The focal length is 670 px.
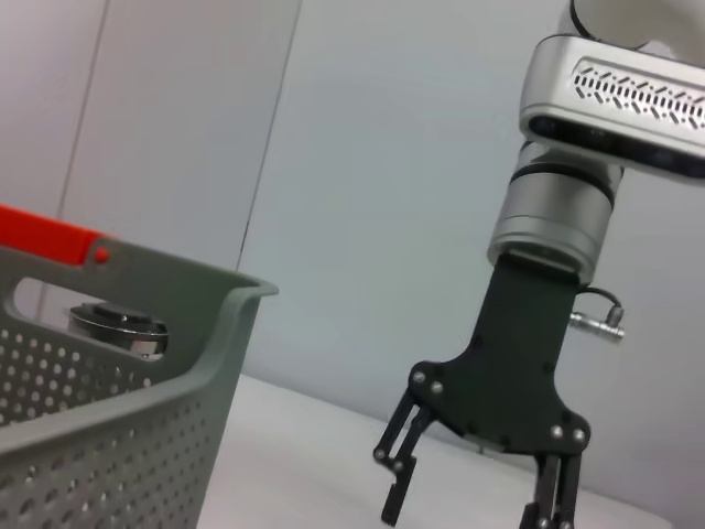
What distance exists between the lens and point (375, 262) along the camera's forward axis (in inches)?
34.34

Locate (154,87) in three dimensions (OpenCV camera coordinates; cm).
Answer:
(-21.6, -20.6, 76.6)

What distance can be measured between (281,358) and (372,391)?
135 mm

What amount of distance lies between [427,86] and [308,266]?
11.00 inches

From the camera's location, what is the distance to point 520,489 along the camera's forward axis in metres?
0.720

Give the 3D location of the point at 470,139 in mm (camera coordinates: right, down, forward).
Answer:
(156, -162, 836)

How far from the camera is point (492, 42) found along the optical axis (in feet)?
2.731

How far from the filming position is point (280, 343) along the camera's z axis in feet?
2.998

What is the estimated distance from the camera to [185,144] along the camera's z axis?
0.858 m

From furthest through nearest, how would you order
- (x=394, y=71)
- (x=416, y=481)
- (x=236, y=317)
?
(x=394, y=71), (x=416, y=481), (x=236, y=317)

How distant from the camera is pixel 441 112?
850 mm

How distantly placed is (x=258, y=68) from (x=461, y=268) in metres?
0.381

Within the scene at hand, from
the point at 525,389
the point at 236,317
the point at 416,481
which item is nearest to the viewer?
the point at 236,317

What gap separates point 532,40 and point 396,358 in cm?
42.5

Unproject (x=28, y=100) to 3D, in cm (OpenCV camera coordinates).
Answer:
(-25.7, -13.6, 54.9)

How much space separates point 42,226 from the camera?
0.406m

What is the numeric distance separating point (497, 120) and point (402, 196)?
14.8 centimetres

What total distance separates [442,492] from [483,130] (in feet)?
1.421

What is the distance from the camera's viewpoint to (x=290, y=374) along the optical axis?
0.907m

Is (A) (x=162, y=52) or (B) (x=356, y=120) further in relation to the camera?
(B) (x=356, y=120)

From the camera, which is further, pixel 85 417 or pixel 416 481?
pixel 416 481

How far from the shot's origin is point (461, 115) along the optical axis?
2.762 ft

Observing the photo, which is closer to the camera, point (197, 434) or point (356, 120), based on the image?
point (197, 434)
